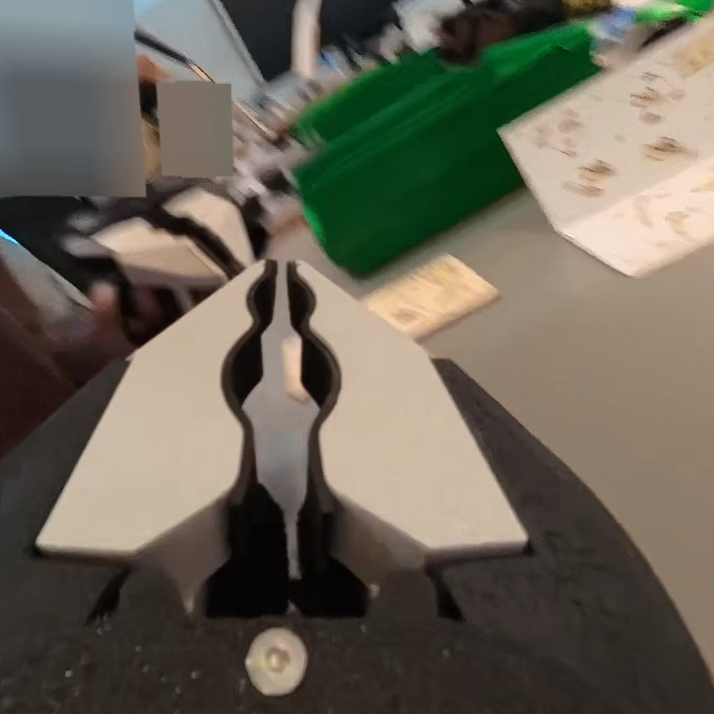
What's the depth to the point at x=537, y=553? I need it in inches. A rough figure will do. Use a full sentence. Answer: From the lens, the point at x=537, y=553 is about 3 inches away.
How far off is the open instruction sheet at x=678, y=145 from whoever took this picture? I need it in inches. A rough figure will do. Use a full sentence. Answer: Looking through the camera, the open instruction sheet at x=678, y=145 is about 15 inches away.
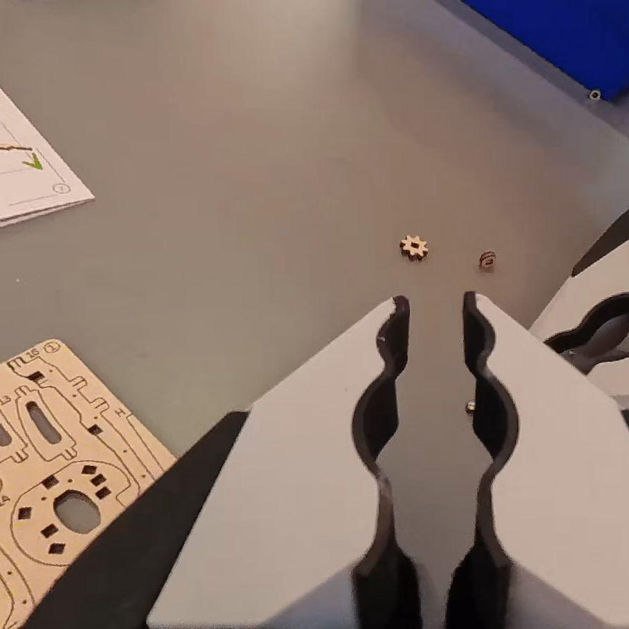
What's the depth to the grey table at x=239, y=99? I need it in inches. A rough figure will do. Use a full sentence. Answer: From the lens, the grey table at x=239, y=99 is about 14 inches away.
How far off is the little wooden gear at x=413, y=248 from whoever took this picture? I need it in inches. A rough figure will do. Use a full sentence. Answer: Looking through the camera, the little wooden gear at x=413, y=248 is about 11 inches away.
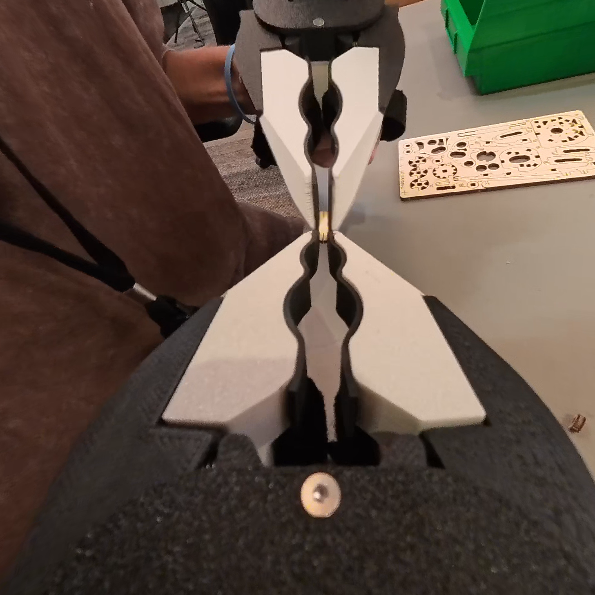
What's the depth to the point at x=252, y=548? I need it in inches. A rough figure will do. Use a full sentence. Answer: From the lens, the point at x=252, y=548 is about 2 inches away.
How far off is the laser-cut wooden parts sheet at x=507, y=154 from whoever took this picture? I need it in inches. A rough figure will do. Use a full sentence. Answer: Looking through the camera, the laser-cut wooden parts sheet at x=507, y=154 is about 11 inches away.
